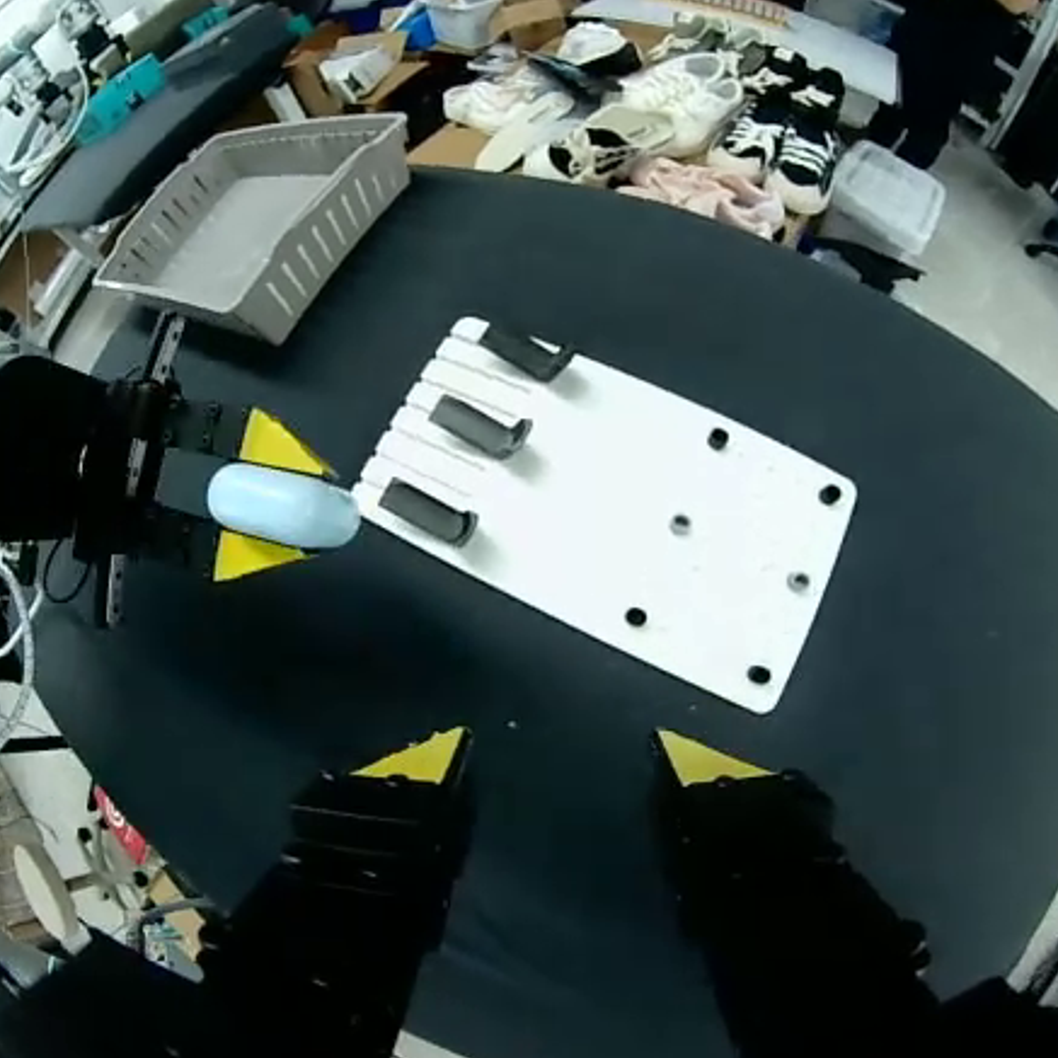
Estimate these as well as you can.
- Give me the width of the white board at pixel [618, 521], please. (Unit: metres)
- approx. 0.156 metres
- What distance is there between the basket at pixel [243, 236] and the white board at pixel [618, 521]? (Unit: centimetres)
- approx. 52.7 centimetres
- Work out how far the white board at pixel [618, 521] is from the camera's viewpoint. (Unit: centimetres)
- approx. 30.2 centimetres
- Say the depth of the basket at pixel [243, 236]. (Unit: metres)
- approx. 0.415 metres
